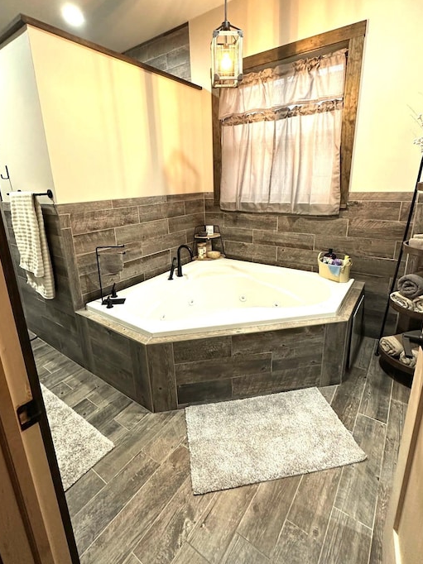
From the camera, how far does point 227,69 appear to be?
163 centimetres

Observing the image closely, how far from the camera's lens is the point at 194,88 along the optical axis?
261 cm

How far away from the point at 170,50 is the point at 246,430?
11.7ft

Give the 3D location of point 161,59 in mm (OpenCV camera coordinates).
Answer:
(-564, -2483, 2749)

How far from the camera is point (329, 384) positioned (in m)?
2.01

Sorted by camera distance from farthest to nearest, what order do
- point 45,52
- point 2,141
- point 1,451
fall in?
point 2,141, point 45,52, point 1,451

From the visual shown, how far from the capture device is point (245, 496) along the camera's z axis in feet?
4.53

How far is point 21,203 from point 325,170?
2.50 meters

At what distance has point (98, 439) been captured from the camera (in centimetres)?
167

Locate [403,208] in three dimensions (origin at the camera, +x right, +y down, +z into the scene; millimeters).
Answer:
(1515, -595, 2115)

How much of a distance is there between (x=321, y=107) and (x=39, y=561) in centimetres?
289

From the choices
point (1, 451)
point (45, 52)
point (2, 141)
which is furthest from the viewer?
point (2, 141)

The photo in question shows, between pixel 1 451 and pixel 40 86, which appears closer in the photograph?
pixel 1 451

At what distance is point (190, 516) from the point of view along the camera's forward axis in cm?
131

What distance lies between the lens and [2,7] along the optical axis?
2082 millimetres

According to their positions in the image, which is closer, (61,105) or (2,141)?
(61,105)

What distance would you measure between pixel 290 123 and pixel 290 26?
2.50 ft

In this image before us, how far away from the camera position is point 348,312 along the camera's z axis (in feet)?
6.40

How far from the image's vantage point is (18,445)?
51cm

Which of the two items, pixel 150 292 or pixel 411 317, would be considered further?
pixel 150 292

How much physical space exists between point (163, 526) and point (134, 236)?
6.31 feet

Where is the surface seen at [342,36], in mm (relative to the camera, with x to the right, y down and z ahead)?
(1022, -1931, 1948)

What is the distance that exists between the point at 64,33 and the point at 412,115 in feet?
8.25
